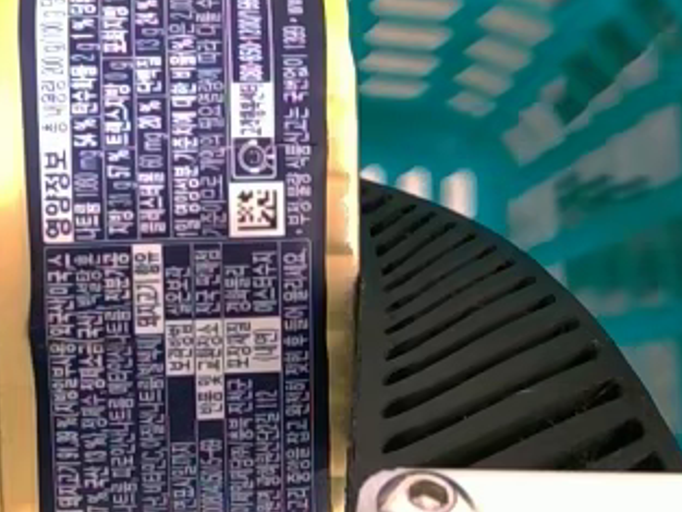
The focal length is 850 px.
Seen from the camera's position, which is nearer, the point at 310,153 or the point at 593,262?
the point at 310,153

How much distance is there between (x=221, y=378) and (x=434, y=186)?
9.82 inches

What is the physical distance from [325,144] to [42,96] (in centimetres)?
3.6

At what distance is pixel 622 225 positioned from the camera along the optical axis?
0.854 feet

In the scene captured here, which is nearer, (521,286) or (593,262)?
(521,286)

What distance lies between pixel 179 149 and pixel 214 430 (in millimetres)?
36

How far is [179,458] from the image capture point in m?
0.109

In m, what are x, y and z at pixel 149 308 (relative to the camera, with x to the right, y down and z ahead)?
(-0.024, 0.007, 0.105)

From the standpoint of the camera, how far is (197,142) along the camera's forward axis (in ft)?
0.341

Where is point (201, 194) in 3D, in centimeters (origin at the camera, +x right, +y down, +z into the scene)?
(-1.7, -0.8, 10.5)

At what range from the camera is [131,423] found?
4.21 inches

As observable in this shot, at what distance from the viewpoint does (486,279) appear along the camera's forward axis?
0.366 ft

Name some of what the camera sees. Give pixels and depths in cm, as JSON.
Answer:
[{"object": "can", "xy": [177, 251], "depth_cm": 10.5}]

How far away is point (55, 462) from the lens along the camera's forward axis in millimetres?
106

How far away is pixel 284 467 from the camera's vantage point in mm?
112

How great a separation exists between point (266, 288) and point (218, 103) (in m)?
0.024

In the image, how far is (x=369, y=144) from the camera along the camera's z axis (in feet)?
1.146

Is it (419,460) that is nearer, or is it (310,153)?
(419,460)
